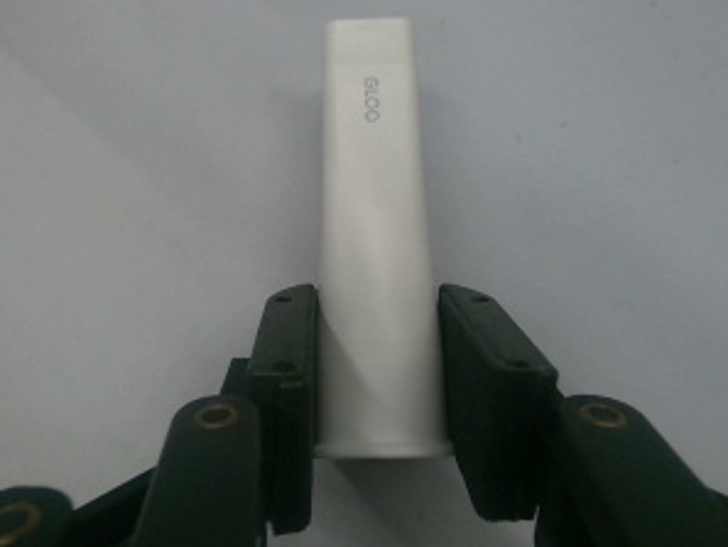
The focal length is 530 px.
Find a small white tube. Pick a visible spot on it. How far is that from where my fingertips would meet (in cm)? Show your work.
Where the fingertips would meet: at (360, 325), depth ≈ 11.2 cm
Small white tube: at (381, 398), depth ≈ 7.3 cm
Forward = object depth − fingertip depth = 7.3 − 11.2 = -3.9 cm
Right of the fingertips ≈ 0.0 cm
Down from the fingertips ≈ 0.8 cm
Distance = √(forward² + right² + down²) = √((-3.9)² + 0.0² + 0.8²) = 4.0 cm
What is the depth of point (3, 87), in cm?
13.0
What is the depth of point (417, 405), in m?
0.073
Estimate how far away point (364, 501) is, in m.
0.105
